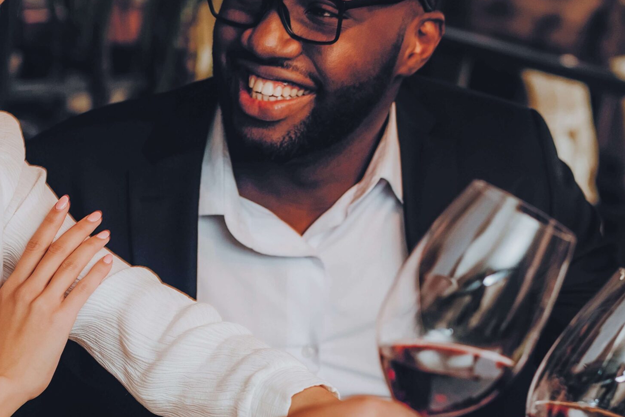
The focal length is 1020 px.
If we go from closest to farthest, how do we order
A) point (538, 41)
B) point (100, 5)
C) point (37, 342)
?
point (37, 342), point (100, 5), point (538, 41)

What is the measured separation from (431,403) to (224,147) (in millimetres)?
1007

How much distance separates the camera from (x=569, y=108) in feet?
13.1

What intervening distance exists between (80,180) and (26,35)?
2.06 metres

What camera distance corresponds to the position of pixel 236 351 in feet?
4.39

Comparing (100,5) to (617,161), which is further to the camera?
(617,161)

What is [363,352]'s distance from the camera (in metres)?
1.84

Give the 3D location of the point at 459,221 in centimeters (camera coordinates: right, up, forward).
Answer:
(13, -1, 92)

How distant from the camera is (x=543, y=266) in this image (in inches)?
35.6

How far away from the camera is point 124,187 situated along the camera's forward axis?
177cm

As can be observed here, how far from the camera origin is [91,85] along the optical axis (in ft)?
10.1

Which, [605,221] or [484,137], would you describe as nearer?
[484,137]

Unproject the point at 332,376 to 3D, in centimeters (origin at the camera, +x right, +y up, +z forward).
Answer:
(4, -30, 184)

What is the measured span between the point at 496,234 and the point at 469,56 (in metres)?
1.93

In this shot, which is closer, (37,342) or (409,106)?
(37,342)

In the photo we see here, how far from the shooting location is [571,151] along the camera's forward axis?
3.95 m

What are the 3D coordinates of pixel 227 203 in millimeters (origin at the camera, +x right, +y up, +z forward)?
(-150, 10, 1820)

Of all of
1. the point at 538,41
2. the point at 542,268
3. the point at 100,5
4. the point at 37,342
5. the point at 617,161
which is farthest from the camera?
the point at 538,41

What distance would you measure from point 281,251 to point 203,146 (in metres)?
0.23

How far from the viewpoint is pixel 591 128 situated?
13.4 feet

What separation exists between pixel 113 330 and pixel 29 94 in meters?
2.00

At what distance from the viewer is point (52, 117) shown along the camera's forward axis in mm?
3403

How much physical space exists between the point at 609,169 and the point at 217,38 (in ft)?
9.75
